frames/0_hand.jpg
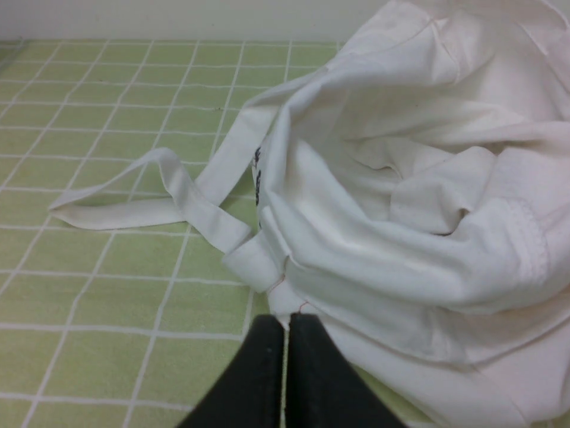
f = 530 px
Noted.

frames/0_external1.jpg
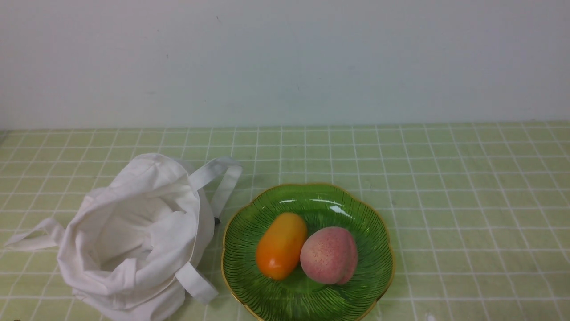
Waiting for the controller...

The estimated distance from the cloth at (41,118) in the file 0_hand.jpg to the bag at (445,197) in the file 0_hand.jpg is 332 mm.
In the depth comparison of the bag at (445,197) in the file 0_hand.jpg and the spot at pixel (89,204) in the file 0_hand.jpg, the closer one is the bag at (445,197) in the file 0_hand.jpg.
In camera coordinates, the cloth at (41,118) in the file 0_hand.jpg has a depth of 441 mm.
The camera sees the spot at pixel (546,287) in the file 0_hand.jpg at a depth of 199 mm.
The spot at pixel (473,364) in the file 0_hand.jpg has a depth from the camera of 217 mm.
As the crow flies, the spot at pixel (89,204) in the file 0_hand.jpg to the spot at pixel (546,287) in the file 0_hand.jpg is 274 mm.
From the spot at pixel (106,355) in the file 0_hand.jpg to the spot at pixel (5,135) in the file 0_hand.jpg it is 245 mm.
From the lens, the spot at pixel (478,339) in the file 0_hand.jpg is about 218 mm away.
